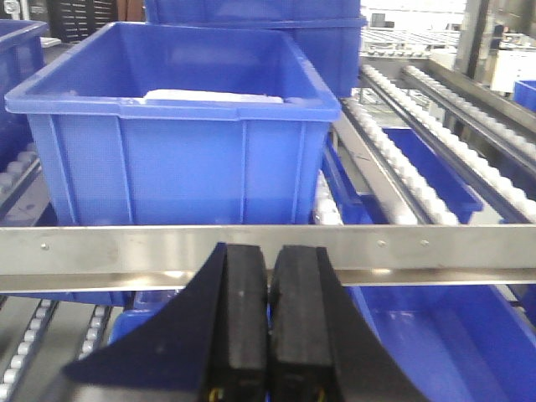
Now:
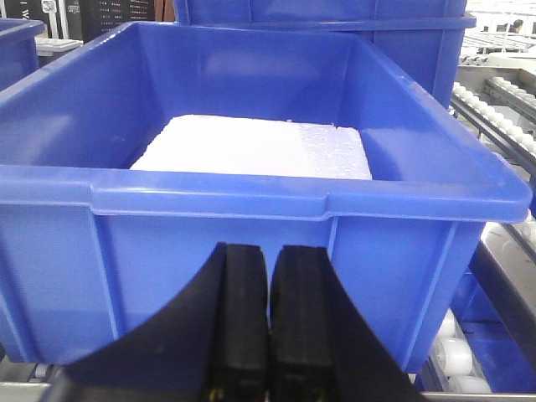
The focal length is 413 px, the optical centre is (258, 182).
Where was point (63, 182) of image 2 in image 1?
[105, 102]
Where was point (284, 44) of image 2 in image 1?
[230, 39]
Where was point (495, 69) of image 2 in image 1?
[409, 59]
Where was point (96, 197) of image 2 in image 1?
[122, 109]
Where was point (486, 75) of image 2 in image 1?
[402, 65]
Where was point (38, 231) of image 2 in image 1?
[86, 135]
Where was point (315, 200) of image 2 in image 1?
[232, 109]
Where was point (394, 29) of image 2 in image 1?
[310, 27]
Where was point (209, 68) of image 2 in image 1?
[175, 57]
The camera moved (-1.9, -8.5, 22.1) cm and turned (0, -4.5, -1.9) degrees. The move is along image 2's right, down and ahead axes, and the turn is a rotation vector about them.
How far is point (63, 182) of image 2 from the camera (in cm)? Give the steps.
Match in image 1: (105, 102)
Lens distortion: small
With the camera's turn undone = (105, 102) rotated by (0, 4.5, 1.9) degrees = (144, 100)
Parallax in y = 100 - 182 = -82 px
Pixels from centre = 100 - 182 = -82 px
Depth = (focal length * move down - pixels from centre * move ahead) / parallax = (413 * (-8.5) - (-82) * 22.1) / (-82) = (-3510.5 - (-1812.2)) / (-82) = -1698.3 / (-82) = 20.7 cm
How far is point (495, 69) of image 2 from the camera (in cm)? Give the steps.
Match in image 1: (409, 59)
Lens distortion: small
With the camera's turn undone = (409, 59) rotated by (0, 4.5, 1.9) degrees = (451, 61)
Parallax in x = 451 - 495 = -44 px
Pixels from centre = 451 - 258 = 193 px
Depth = (focal length * move right - pixels from centre * move ahead) / parallax = (413 * (-1.9) - 193 * 22.1) / (-44) = (-784.7 - 4265.3) / (-44) = -5050 / (-44) = 114.8 cm
